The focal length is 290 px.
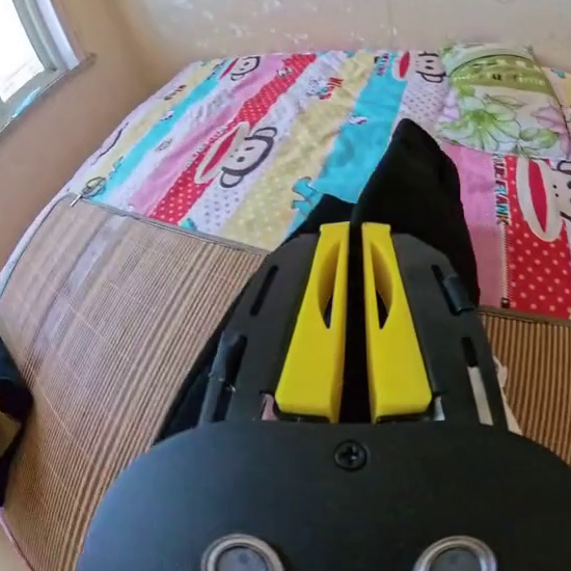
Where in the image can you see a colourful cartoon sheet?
[267,138]

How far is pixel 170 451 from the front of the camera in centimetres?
5.5

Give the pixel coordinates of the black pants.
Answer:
(420,190)

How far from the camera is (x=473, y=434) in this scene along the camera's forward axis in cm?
4.6

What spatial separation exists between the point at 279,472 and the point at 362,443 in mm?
17

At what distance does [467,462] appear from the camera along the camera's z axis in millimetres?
43

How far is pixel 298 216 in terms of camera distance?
20.14 inches

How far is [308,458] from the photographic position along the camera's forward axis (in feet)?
0.168

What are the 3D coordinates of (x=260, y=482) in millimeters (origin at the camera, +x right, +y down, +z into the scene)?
(-6, 37, 49)

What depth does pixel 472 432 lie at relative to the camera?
0.153 ft

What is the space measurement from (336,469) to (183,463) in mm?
30

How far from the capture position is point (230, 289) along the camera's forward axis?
47.7cm

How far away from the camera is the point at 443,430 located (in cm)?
4.9

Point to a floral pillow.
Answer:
(500, 102)

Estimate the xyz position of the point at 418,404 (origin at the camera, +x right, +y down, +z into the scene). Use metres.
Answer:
(0.029, 0.029, 0.060)
